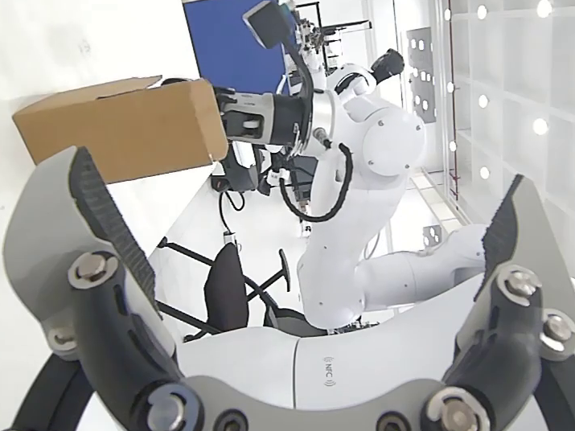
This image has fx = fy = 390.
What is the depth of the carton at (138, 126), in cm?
35.2
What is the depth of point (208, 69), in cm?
167.4
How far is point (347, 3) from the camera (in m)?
6.735
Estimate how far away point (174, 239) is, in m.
2.241
